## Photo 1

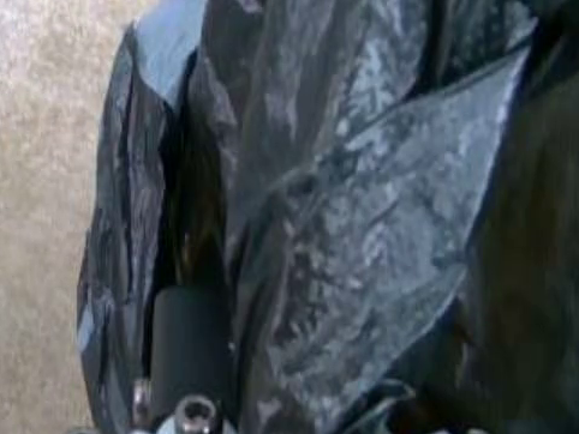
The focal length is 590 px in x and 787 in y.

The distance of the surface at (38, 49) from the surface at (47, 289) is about 0.15 m.
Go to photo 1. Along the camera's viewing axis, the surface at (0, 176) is 0.39 m out.
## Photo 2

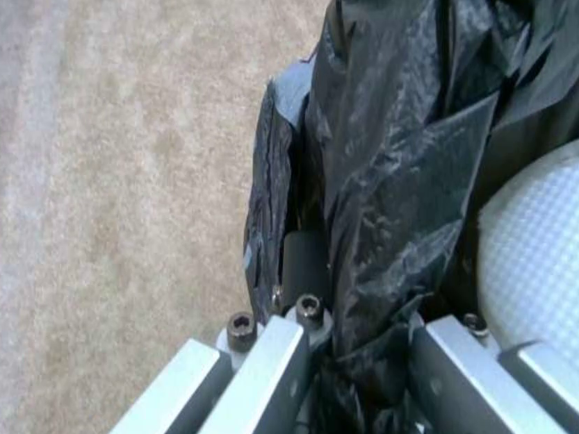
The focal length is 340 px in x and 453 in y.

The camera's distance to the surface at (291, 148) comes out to 0.12 m.
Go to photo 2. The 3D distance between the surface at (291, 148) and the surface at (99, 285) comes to 0.43 m.
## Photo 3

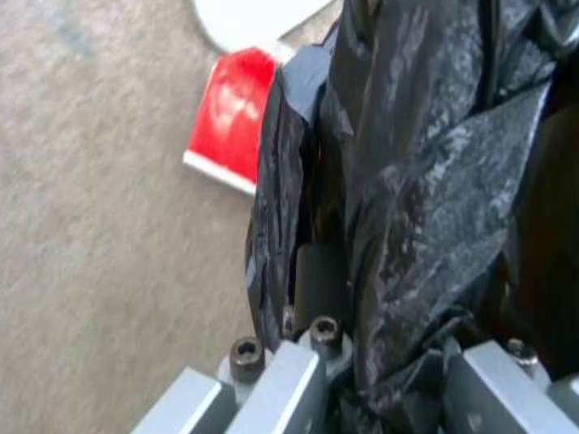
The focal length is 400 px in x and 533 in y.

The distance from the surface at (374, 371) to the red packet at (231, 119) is 0.29 m.
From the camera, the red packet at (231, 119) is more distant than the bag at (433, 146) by 0.27 m.
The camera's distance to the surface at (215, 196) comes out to 0.37 m.
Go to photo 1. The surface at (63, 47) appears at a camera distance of 0.45 m.
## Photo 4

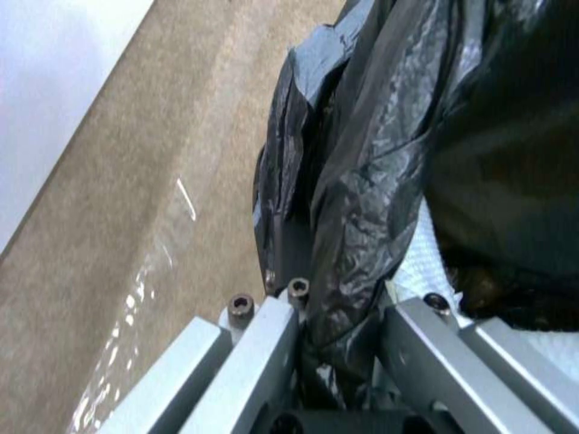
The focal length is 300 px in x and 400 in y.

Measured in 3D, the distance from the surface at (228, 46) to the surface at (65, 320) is 0.46 m.
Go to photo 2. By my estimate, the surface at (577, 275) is 0.13 m from the camera.
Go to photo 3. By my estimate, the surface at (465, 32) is 0.08 m from the camera.
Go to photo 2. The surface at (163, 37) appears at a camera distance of 0.71 m.
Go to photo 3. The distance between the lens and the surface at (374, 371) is 0.09 m.
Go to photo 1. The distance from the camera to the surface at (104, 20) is 0.48 m.
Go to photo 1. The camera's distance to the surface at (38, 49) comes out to 0.44 m.
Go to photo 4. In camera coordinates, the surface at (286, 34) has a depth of 0.66 m.
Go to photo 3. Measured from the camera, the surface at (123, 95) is 0.36 m away.
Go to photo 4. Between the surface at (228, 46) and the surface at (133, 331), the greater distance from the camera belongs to the surface at (228, 46).
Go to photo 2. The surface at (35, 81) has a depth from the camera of 0.66 m.
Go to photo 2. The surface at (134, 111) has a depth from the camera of 0.61 m.
